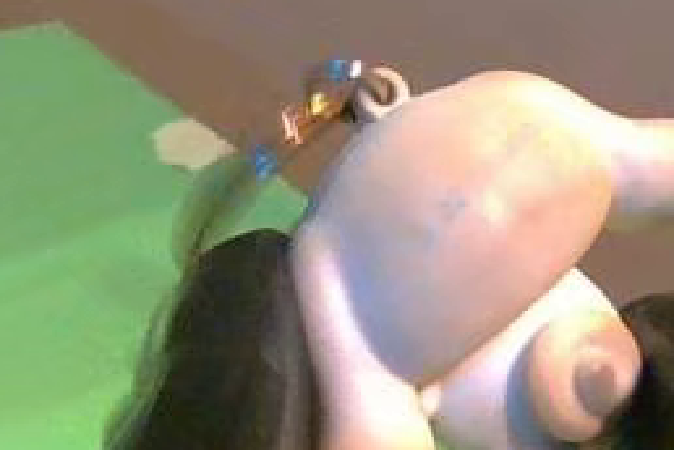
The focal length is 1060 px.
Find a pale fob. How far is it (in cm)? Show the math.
Position in the image: (453, 317)
Edges: (294, 241), (637, 377)
Span in pixels = √((637 - 294)² + (377 - 241)²) = 369 px
Physical span ≈ 3.1 cm
Depth = focal length × physical span / span in pixels = 1060 × 3.1 / 369 = 8.9 cm
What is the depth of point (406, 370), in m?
0.089
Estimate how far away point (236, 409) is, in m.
0.070
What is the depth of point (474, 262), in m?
0.085
